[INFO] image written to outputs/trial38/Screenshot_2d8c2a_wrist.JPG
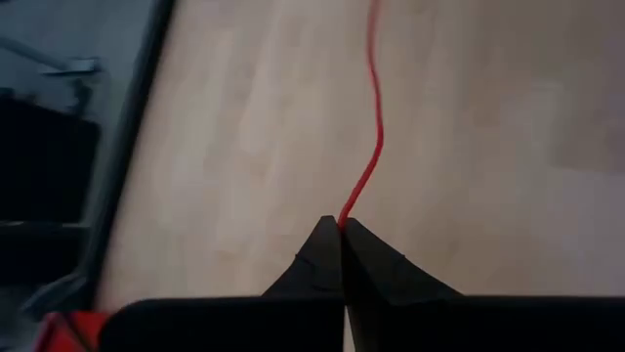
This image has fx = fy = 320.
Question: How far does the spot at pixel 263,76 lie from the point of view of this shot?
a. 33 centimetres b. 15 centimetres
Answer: a

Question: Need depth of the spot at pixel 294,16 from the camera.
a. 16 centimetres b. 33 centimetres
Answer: b

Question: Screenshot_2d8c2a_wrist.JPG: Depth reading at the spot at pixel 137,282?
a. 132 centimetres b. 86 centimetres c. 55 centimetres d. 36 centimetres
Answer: d

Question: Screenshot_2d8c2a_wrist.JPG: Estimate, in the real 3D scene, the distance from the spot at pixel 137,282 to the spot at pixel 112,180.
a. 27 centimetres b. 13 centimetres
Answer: b

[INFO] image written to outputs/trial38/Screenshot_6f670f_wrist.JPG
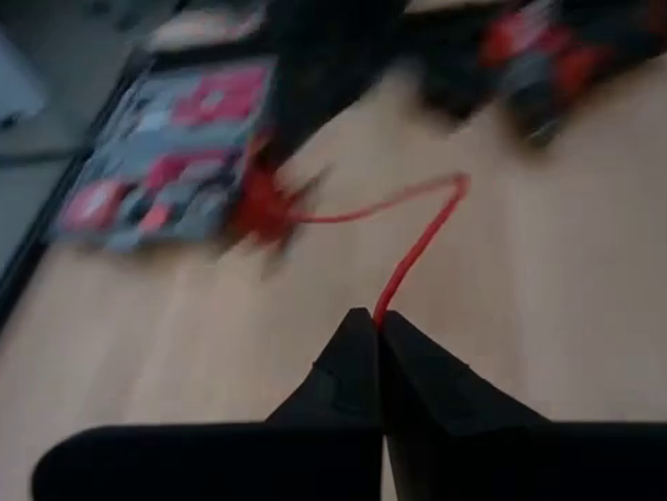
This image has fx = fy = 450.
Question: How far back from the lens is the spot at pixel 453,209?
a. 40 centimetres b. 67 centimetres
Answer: a

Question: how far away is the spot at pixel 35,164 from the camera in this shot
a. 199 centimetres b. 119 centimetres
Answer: a

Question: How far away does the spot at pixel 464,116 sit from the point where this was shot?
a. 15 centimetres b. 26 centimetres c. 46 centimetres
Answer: b

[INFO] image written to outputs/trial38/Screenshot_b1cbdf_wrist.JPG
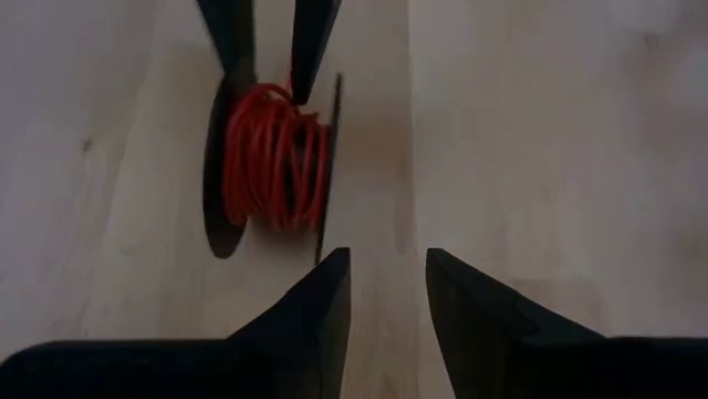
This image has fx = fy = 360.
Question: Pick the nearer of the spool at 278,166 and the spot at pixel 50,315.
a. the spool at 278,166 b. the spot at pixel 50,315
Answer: a

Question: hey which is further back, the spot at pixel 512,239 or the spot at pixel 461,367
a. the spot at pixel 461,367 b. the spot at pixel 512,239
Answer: b

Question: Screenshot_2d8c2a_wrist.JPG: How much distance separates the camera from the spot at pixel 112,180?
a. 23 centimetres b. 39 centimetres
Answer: b

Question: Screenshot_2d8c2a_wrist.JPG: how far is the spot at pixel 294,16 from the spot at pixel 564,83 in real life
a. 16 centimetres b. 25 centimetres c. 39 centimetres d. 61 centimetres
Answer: b

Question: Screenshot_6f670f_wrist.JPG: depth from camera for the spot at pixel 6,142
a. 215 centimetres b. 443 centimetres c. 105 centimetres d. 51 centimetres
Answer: a

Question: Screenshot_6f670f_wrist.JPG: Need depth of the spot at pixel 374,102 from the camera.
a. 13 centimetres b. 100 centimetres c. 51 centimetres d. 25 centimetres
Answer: c

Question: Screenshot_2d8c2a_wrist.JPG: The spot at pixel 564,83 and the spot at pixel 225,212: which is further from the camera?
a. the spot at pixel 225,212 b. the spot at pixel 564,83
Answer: a

